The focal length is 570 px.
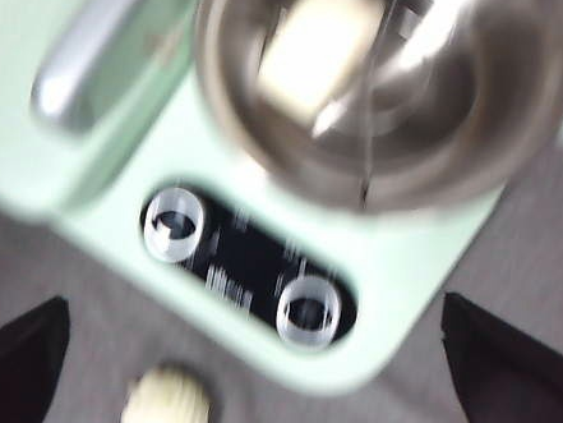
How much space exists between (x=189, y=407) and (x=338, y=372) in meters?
0.101

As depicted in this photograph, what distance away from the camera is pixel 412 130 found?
277 millimetres

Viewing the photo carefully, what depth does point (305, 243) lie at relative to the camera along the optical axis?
0.317 metres

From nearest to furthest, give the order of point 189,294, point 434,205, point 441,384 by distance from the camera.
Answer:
1. point 434,205
2. point 189,294
3. point 441,384

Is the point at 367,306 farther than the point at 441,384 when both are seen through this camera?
No

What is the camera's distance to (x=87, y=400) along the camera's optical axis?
0.384 meters

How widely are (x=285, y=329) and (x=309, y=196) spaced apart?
94 mm

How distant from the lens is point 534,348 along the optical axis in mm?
100

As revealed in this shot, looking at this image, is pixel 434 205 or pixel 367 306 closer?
pixel 434 205

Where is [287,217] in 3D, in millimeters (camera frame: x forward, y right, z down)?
(318, 3, 3)

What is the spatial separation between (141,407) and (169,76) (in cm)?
20.1

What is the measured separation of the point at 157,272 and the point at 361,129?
0.453 ft

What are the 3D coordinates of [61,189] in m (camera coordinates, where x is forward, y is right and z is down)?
(0.295, -0.114, -0.011)

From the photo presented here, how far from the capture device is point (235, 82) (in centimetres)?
24.4

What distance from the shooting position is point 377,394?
370mm

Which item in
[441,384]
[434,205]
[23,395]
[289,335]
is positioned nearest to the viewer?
[23,395]

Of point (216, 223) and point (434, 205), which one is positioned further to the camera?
point (216, 223)

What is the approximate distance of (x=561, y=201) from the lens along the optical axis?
0.362 m

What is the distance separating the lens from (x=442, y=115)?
10.71 inches

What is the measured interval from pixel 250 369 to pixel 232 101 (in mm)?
200

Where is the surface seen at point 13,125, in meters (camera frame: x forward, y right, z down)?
(0.292, -0.139, -0.044)

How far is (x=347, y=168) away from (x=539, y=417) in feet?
0.613

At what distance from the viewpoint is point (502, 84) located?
0.253 metres
